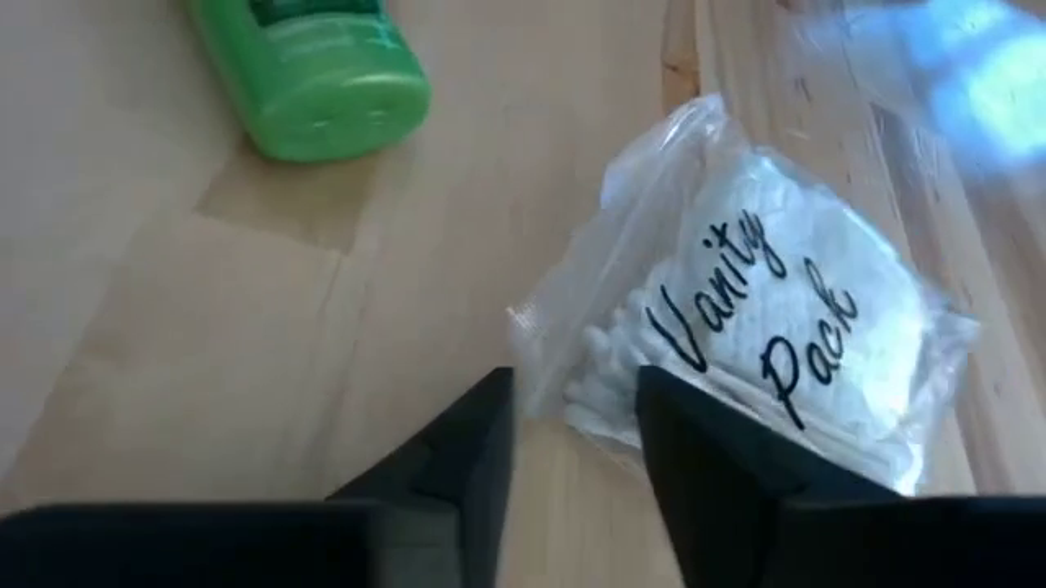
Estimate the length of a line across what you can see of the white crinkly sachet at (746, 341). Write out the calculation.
Physical span ≈ 9.1 cm
Edge pixels: (582, 227), (922, 464)
Span in pixels = sqrt((922 - 582)^2 + (464 - 227)^2) = 414 px
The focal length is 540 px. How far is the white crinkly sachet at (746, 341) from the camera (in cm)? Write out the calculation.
Distance = focal length * physical span / span in pixels = 540 * 9.1 / 414 = 11.9 cm
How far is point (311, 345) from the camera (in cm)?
9.9
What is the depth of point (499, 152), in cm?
13.4
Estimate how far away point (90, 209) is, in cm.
9.4
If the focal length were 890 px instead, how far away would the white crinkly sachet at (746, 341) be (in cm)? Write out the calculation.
Distance = focal length * physical span / span in pixels = 890 * 9.1 / 414 = 19.6 cm
